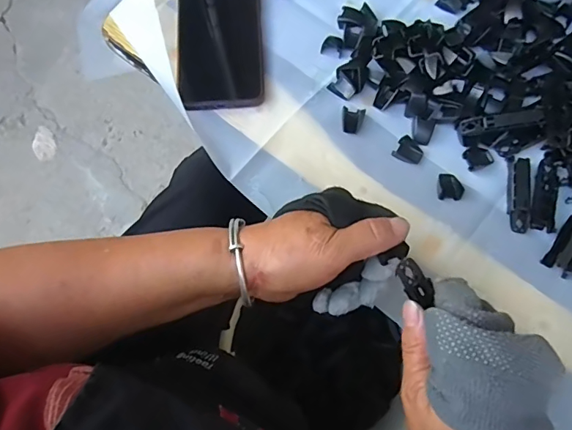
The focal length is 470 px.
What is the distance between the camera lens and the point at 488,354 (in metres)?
0.245

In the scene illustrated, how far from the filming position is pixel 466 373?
24.5cm

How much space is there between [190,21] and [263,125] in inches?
6.55

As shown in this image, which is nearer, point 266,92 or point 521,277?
point 521,277

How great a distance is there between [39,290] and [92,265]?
0.033 meters

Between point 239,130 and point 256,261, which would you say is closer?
point 256,261

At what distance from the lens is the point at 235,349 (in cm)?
67.8

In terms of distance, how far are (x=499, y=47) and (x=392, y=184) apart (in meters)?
0.162

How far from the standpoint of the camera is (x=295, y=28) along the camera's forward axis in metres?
0.442

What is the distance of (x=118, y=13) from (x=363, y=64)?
24.0 cm

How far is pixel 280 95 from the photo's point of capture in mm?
421

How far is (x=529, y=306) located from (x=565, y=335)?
0.031 meters

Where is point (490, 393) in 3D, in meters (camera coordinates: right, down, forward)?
(0.106, 0.093, 0.243)

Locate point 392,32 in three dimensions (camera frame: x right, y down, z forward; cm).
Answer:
(9.5, -16.1, 41.8)

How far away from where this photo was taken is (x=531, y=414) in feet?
0.827

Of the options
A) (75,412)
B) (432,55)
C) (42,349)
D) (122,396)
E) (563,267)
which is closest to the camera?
(75,412)

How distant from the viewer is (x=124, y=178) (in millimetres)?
911

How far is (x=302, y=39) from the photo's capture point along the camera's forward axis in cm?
44.0

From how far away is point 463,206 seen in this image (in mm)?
379

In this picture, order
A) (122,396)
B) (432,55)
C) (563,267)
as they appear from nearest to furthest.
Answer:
(122,396)
(563,267)
(432,55)

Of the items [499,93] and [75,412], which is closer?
[75,412]

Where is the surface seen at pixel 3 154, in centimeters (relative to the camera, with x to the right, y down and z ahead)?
(-55.9, -11.9, 92.5)

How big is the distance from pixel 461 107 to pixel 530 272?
14.5 cm
